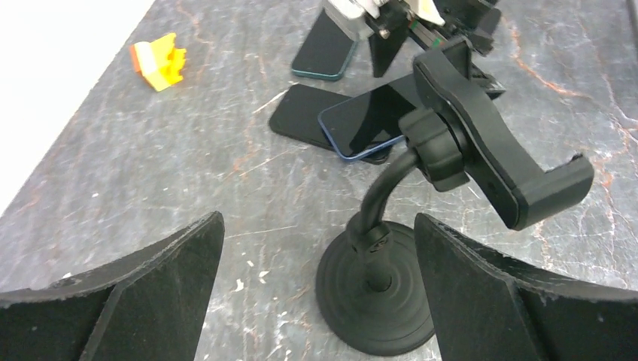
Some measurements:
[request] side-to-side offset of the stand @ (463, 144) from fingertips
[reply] 1.9 in right
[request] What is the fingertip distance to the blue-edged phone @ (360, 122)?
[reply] 8.5 in
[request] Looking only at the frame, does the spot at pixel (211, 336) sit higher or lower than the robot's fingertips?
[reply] lower
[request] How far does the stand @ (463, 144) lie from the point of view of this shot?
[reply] 4.3 in
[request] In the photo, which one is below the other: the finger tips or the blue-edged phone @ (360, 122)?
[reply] the finger tips
